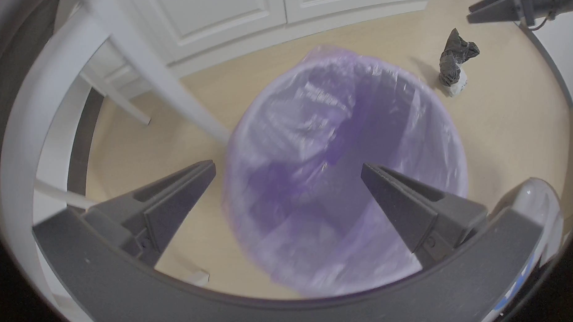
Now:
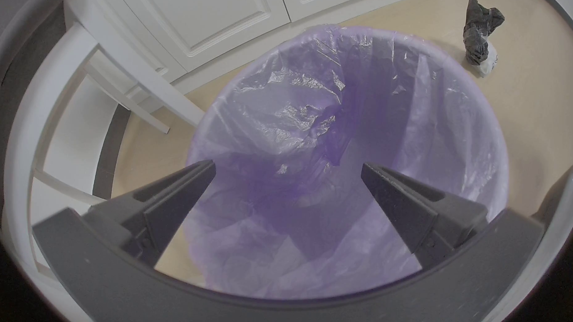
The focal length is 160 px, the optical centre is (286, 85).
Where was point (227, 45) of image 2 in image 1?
[221, 38]
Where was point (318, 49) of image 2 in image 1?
[338, 71]
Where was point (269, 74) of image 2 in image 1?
[296, 90]
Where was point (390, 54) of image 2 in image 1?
[393, 84]
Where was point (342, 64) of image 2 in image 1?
[356, 86]
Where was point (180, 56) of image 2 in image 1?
[169, 43]
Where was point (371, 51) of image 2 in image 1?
[379, 79]
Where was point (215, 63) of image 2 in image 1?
[205, 55]
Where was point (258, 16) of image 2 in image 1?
[257, 13]
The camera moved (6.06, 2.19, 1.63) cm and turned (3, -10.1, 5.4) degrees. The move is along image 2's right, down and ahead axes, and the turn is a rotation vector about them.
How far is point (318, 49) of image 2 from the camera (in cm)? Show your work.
In image 1: (338, 71)
Lens distortion: small
Corrected for the turn = (338, 71) rotated by (-3, 10.1, -5.4) degrees = (370, 72)
Disparity in x = 370 - 318 = 52 px
Pixels from centre = 370 - 286 = 84 px
Depth = (focal length * move right - pixels from centre * move ahead) / disparity = (160 * 6.06 - 84 * 1.63) / 52 = (969.6 - 136.92) / 52 = 832.68 / 52 = 16.0 cm
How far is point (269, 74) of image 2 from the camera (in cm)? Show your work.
In image 1: (296, 90)
Lens distortion: small
Corrected for the turn = (296, 90) rotated by (-3, 10.1, -5.4) degrees = (326, 96)
Disparity in x = 326 - 269 = 57 px
Pixels from centre = 326 - 286 = 40 px
Depth = (focal length * move right - pixels from centre * move ahead) / disparity = (160 * 6.06 - 40 * 1.63) / 57 = (969.6 - 65.2) / 57 = 904.4 / 57 = 15.9 cm
